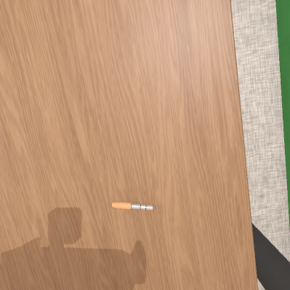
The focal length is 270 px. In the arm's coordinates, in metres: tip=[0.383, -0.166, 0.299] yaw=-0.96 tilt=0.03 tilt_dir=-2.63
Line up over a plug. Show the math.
Plug: pixel (130, 206)
Going straight down, the gripper lands at: (139, 153)
Offset right in the picture ≈ -0.011 m
Offset up in the picture ≈ -0.070 m
Picture right, in the arm's axes = (cos(yaw), sin(yaw)) = (cos(-0.96), sin(-0.96)) = (0.574, -0.819)
Picture up, in the arm's axes = (-sin(yaw), cos(yaw)) = (0.819, 0.574)
Move = offset right × picture right + offset up × picture up = -0.011 × (0.574, -0.819) + (-0.070) × (0.819, 0.574) = (-0.064, -0.031) m
Target = tip + move = (0.383, -0.166) + (-0.064, -0.031) = (0.319, -0.197) m
Length of the move = √((-0.064)² + (-0.031)²) = 0.071 m
Lined up before moving (within 0.02 m)? 0.071 ≥ 0.02, so no
